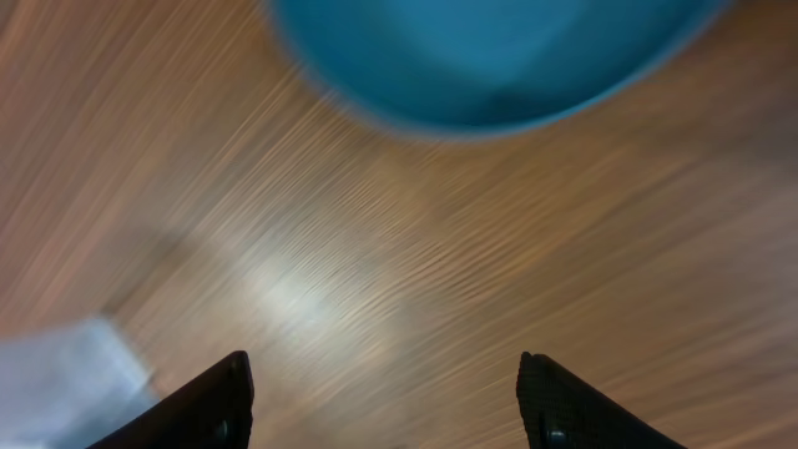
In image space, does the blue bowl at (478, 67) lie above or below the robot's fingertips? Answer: The blue bowl at (478, 67) appears above the robot's fingertips in the photo.
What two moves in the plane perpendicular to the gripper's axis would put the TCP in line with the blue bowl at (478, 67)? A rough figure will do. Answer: Move the gripper 2 inches right and 2 inches up.
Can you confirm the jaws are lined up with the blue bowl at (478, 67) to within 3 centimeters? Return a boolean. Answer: False
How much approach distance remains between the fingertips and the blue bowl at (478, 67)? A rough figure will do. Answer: The blue bowl at (478, 67): 6 inches.
